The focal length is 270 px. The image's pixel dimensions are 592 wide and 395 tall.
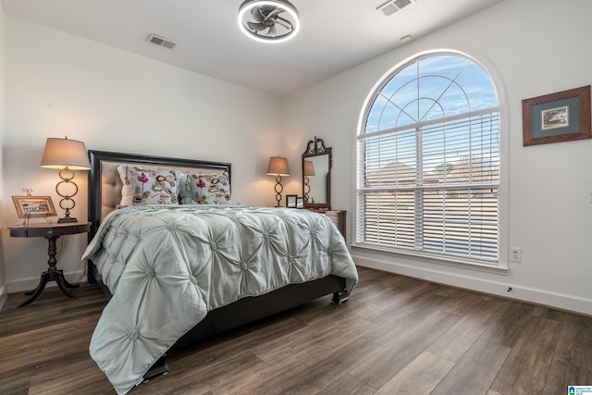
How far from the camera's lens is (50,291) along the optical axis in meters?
2.78

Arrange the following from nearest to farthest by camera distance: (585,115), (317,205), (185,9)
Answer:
1. (585,115)
2. (185,9)
3. (317,205)

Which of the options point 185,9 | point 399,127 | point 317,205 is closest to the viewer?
point 185,9

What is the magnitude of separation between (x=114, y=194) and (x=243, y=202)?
1.89m

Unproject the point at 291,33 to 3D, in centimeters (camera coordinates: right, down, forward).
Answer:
(-4, -145, 244)

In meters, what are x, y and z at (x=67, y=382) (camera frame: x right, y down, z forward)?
(-1.13, 0.92, 1.37)

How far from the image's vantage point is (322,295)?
2324mm

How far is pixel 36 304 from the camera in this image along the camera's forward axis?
2420 millimetres

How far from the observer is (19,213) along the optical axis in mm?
2488

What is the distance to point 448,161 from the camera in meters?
3.05

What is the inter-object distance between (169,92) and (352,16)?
257cm

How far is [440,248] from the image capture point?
3.10m

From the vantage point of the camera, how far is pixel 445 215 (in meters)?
3.07

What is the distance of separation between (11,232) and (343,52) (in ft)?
12.9

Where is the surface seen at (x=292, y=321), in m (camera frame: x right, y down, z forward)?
(-0.02, 0.94, 2.07)

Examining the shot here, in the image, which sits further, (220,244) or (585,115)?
(585,115)

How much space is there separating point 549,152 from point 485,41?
1.27 m

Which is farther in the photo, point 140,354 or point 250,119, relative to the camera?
point 250,119

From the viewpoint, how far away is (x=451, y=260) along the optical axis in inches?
116

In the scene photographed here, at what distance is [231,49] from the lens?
135 inches

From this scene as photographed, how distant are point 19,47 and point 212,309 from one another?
3.43 metres

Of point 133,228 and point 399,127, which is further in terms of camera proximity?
point 399,127

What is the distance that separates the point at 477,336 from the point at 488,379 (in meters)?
0.50
